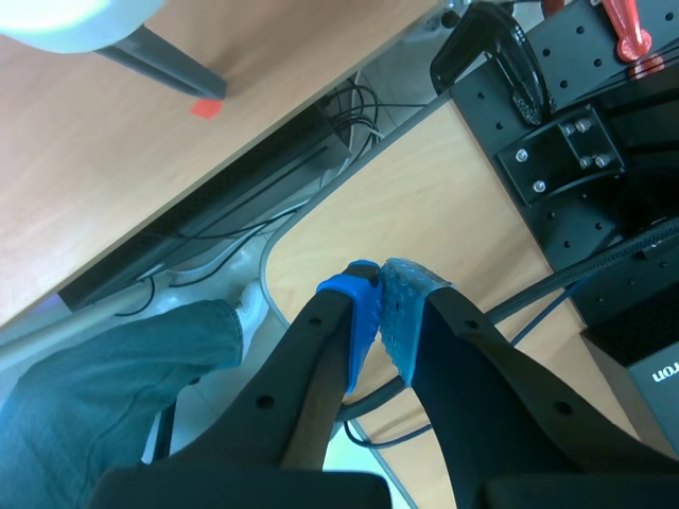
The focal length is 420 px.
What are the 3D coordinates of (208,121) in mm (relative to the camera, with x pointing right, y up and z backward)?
(-126, 133, -389)

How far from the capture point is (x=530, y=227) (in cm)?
37.0

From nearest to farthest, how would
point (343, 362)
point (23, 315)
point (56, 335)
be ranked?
point (343, 362), point (23, 315), point (56, 335)

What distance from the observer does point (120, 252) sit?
57.1 centimetres

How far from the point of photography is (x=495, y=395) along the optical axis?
77 millimetres

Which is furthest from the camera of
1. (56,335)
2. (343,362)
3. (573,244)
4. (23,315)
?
(56,335)

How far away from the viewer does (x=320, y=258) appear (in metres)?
0.394

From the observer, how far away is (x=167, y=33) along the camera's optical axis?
0.375 metres

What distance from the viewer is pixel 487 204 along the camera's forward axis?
0.374 meters

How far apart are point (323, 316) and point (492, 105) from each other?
1.061ft

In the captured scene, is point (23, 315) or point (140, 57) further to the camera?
point (23, 315)

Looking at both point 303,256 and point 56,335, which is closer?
point 303,256

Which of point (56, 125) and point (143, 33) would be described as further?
point (56, 125)

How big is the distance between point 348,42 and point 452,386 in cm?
35.4

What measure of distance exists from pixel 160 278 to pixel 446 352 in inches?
47.30

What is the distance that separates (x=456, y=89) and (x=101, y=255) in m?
0.384

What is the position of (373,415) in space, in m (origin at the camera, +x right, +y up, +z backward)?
(0.031, -0.155, -0.423)

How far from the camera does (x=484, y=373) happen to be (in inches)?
3.18

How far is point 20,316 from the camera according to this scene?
0.453m

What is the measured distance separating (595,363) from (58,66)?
0.583m

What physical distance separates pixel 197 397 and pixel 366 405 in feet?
3.162

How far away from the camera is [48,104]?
1.304 feet

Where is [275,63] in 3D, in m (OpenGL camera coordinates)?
(-0.061, 0.181, -0.374)
